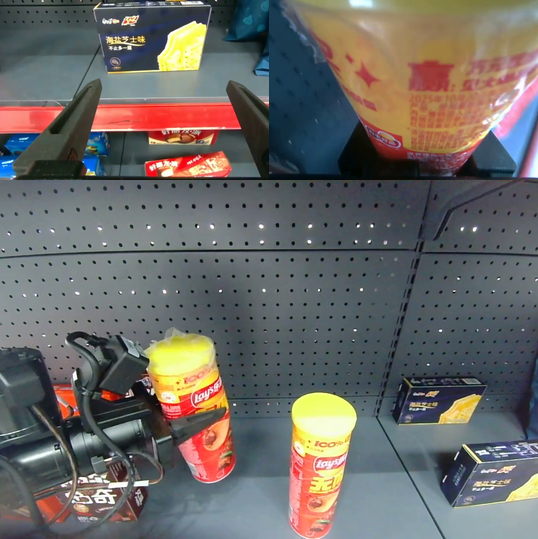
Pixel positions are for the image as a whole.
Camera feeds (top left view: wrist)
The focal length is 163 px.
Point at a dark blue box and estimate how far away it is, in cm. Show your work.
Location: (153, 37)
Edge pixels: (100, 38), (206, 35)
Apparent span = sqrt((206 - 100)^2 + (38 - 35)^2) = 106 px
Actual span: about 15.7 cm
Depth = focal length * actual span / apparent span = 163 * 15.7 / 106 = 24.1 cm
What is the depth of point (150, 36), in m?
0.24
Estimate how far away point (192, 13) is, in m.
0.22
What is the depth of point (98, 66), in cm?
29.6
